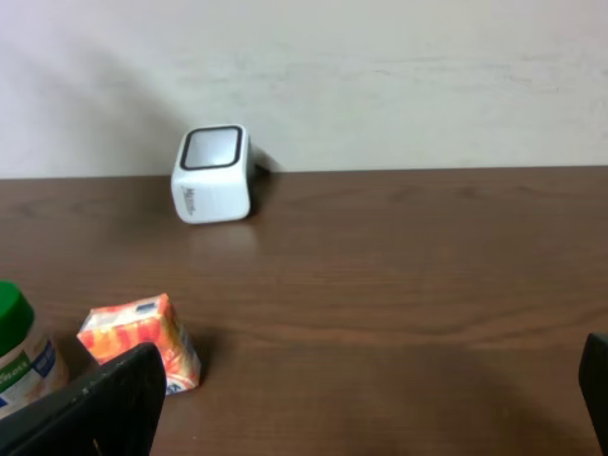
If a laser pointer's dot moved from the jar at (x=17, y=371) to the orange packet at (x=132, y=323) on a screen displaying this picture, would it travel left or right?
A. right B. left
A. right
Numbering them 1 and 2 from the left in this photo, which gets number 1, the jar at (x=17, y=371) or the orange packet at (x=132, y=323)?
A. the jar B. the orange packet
A. the jar
